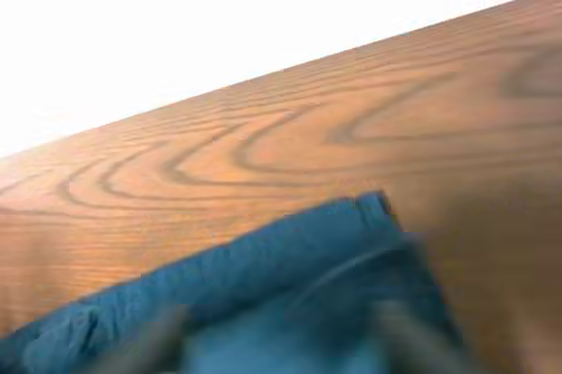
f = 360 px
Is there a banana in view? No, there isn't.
The blue cloth at <260, 291>: nearer than 0.09 m to the end effector's fingertips? no
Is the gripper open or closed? It is open.
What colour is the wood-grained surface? The wood-grained surface is brown.
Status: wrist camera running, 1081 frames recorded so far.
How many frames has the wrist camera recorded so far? The wrist camera has recorded 1081 frames so far.
